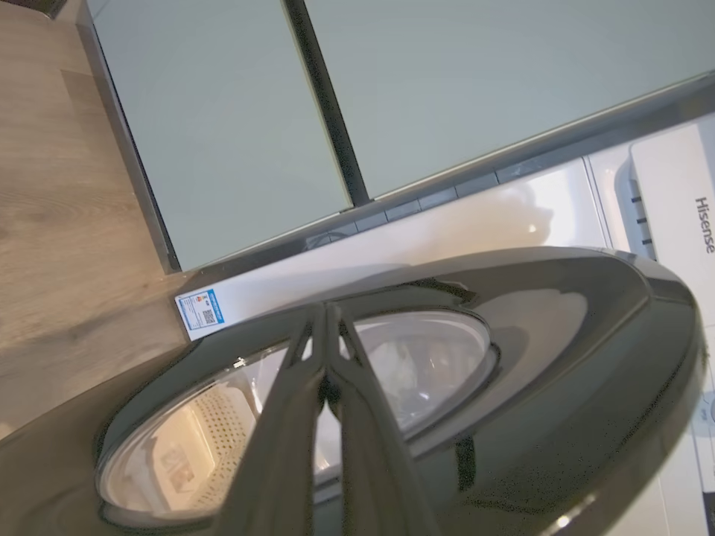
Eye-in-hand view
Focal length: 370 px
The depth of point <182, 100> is 54.9 cm.
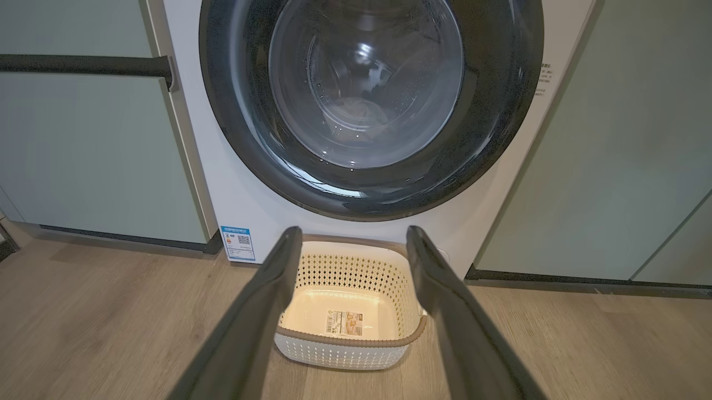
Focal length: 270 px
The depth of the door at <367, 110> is 45.7 cm.
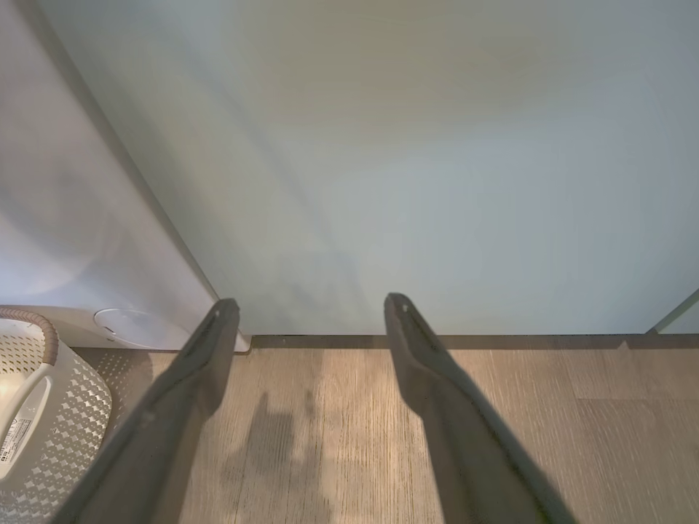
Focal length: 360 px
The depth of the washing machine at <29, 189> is 18.6 cm.
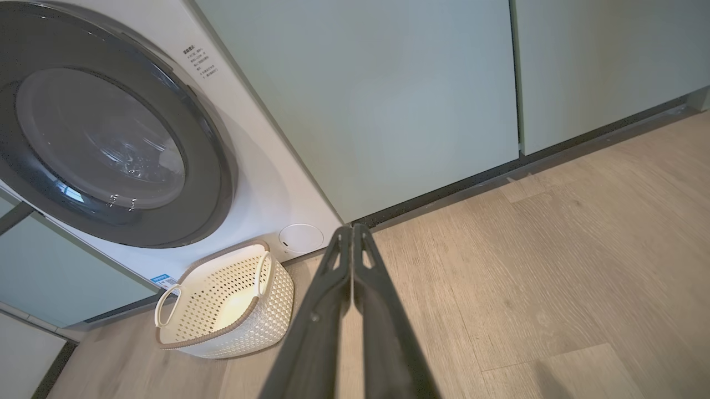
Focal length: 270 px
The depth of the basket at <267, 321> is 52.9 cm.
